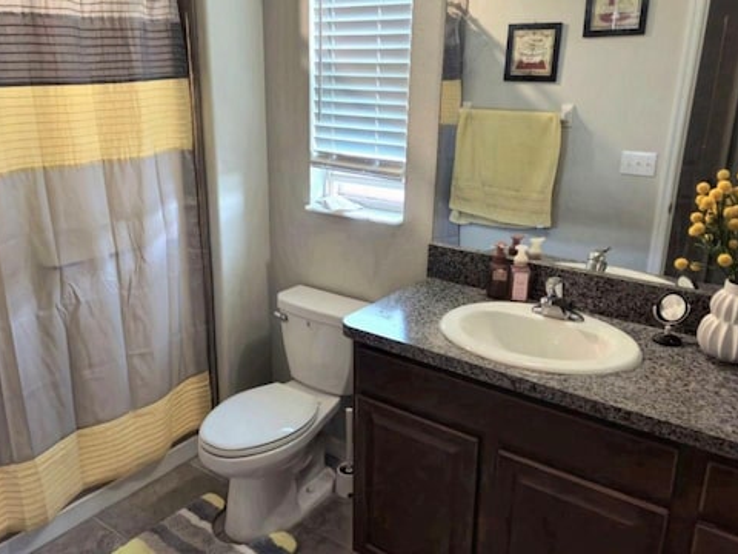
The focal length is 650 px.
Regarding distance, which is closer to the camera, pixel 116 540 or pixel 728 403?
pixel 728 403

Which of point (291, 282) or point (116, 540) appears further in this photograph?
point (291, 282)

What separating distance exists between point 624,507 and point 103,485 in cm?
173

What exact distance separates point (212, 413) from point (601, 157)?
4.74 feet

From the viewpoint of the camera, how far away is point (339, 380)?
2.30 meters

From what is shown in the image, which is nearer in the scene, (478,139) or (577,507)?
(577,507)

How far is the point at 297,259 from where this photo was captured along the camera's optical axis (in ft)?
8.38

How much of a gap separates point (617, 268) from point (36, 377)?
1734 mm

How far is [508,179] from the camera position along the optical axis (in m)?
2.01

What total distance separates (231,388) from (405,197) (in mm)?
1052

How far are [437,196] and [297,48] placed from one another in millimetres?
749

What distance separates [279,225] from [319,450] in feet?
2.92

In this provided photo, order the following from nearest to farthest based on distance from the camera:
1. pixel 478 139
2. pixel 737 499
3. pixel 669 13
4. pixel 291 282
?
pixel 737 499, pixel 669 13, pixel 478 139, pixel 291 282

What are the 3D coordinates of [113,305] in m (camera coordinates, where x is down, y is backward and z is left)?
(0.09, -2.09, 0.84)

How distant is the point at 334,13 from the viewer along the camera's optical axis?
2226mm

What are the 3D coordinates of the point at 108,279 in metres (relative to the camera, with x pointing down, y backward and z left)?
(0.01, -2.06, 0.84)

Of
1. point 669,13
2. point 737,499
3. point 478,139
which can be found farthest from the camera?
point 478,139

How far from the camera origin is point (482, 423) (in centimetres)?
164

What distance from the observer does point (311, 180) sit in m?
2.45

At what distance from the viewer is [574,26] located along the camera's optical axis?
1.81 m

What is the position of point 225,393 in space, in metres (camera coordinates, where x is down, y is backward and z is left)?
(0.47, -2.58, 0.58)

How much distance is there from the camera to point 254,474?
6.74ft

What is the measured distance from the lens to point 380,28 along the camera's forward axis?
84.5 inches
